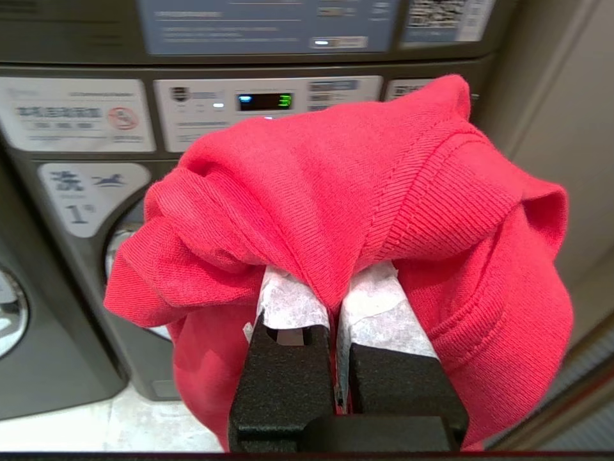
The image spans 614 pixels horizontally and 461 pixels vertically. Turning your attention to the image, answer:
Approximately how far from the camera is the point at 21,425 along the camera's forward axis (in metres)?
1.12

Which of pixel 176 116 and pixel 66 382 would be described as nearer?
pixel 176 116

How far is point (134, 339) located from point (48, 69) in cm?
64.5

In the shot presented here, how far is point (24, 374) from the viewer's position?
973mm

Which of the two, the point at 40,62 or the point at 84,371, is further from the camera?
the point at 84,371

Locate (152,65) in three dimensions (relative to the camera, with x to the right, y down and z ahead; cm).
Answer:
(-18.4, -19.6, 48.3)

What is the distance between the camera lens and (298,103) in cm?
54.8

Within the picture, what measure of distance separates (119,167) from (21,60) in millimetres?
172

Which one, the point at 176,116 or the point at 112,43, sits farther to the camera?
the point at 176,116

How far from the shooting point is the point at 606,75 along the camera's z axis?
58.6 centimetres

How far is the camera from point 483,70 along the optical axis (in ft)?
1.92

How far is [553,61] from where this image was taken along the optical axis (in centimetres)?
56.2

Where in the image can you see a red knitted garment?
[337,186]

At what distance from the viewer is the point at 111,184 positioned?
59.9cm

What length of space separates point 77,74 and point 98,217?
0.24 meters

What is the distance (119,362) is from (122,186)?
0.72 metres

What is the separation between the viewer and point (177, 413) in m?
1.18

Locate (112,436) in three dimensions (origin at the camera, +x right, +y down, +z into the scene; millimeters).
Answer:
(-540, 573, 1120)
